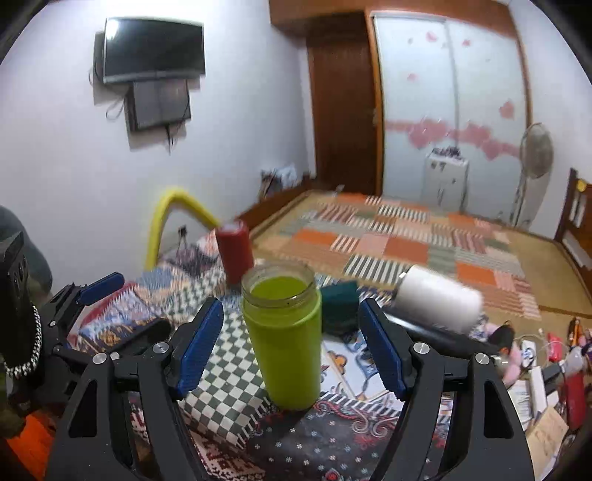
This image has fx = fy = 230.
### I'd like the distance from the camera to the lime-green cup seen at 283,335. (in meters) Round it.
about 0.15m

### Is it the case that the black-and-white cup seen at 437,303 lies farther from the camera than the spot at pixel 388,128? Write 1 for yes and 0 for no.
0

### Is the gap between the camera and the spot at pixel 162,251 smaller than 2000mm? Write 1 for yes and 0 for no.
1

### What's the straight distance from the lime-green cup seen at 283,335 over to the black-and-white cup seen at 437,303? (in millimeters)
about 234mm

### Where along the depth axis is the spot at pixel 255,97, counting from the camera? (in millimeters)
about 1753mm

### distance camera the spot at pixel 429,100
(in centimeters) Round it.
about 142cm

